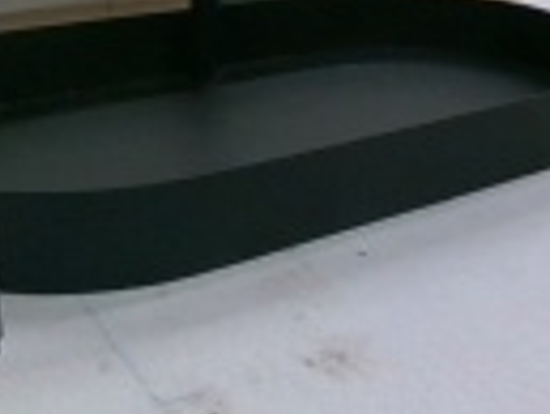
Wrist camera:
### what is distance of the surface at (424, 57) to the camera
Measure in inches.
It's 17.6 inches away.

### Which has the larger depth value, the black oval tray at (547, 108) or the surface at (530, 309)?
The black oval tray at (547, 108), it's more distant.

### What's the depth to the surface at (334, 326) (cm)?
Maybe 24.4 centimetres.

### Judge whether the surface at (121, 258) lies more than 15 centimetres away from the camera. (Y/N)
Y

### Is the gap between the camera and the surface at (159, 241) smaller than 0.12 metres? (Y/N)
N

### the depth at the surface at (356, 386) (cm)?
The camera is 22.1 centimetres from the surface at (356, 386).

